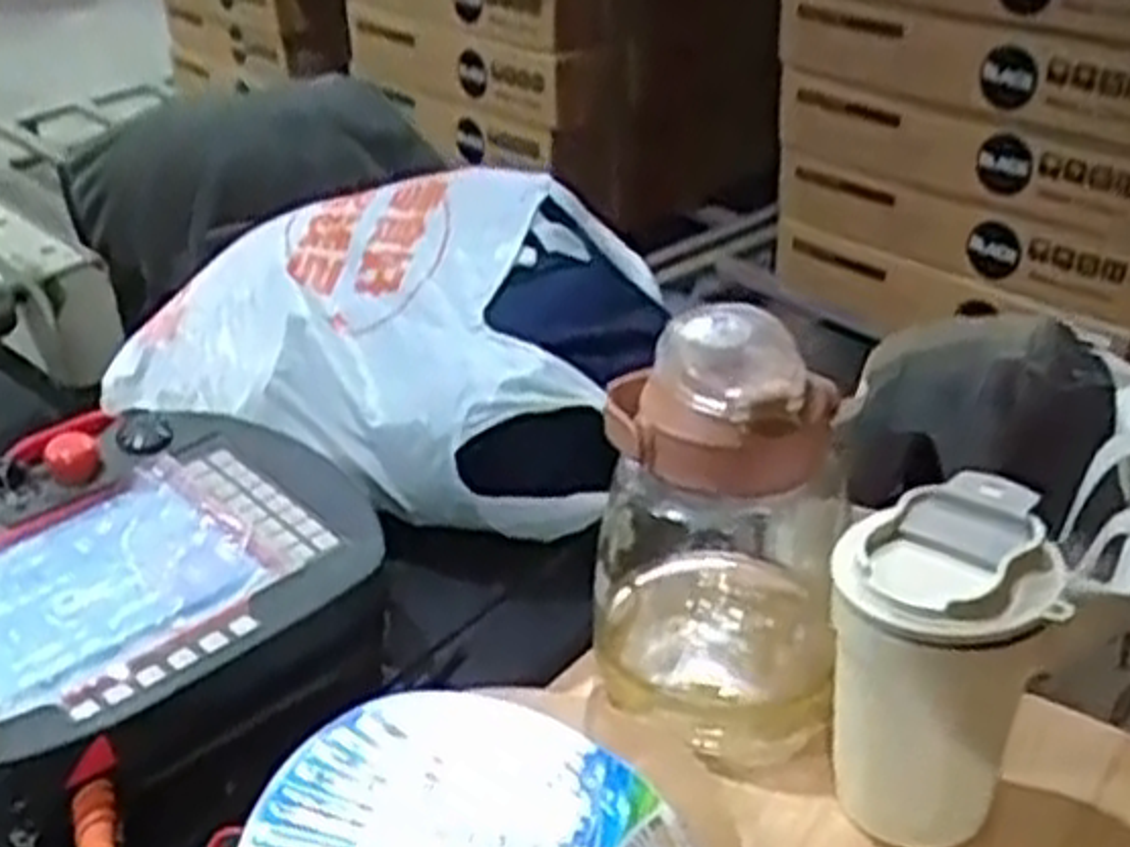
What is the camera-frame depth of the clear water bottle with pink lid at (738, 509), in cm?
67.6
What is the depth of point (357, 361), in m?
0.808
